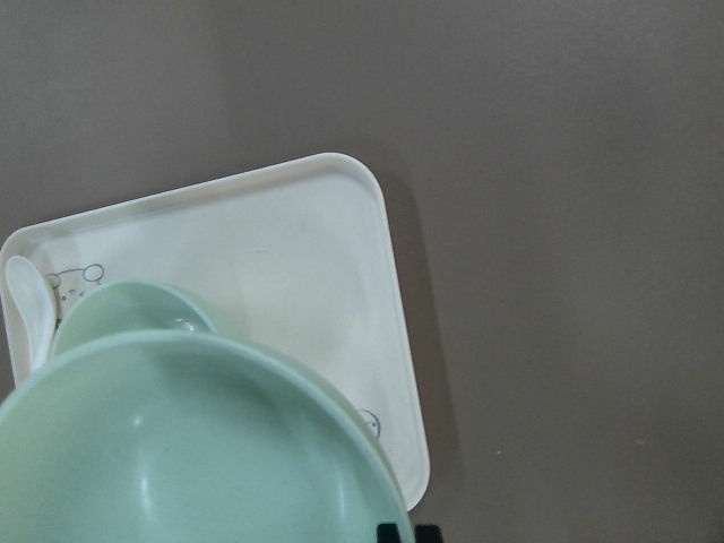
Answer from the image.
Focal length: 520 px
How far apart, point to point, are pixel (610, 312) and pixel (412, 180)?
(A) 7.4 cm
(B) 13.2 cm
B
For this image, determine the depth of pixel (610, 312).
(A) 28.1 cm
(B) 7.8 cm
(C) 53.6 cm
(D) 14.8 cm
A
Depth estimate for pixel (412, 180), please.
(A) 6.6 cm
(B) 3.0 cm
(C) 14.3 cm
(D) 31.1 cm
D
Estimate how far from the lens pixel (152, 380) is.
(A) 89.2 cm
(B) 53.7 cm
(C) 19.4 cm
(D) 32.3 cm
C
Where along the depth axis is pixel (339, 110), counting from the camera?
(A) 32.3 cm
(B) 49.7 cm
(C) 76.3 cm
A
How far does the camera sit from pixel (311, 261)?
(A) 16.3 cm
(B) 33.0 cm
B
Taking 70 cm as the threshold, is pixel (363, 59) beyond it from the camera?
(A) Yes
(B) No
B
